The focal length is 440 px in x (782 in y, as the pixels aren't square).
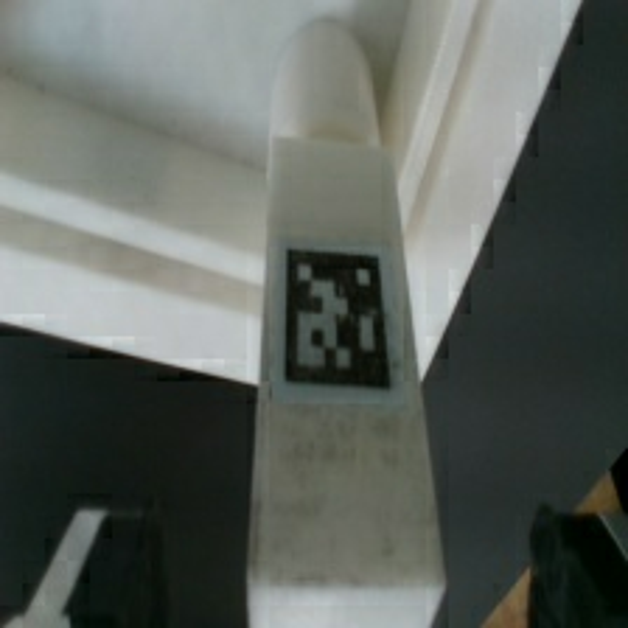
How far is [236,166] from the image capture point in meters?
0.151

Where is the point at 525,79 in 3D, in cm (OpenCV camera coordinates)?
(5.3, -3.3, 11.4)

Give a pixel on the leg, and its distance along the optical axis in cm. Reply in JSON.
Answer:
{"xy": [337, 393], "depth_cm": 8.2}

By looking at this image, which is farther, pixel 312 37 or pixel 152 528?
pixel 312 37

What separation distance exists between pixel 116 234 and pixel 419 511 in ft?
0.328

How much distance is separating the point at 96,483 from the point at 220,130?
0.497 feet

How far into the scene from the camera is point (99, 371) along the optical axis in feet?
0.654

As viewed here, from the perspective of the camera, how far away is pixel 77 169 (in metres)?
0.131

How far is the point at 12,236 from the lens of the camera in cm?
13.1

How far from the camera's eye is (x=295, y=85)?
0.126m

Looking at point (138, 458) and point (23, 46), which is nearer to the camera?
point (23, 46)

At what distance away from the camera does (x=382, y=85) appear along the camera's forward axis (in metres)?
0.143

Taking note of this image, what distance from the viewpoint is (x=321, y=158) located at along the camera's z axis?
0.107 meters

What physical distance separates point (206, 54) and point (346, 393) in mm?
86

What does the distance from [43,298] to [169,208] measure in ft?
0.145

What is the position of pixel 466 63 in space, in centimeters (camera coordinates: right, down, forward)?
(3.7, -3.5, 11.2)

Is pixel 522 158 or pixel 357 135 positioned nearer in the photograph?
pixel 357 135

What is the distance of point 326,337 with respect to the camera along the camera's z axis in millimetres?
86
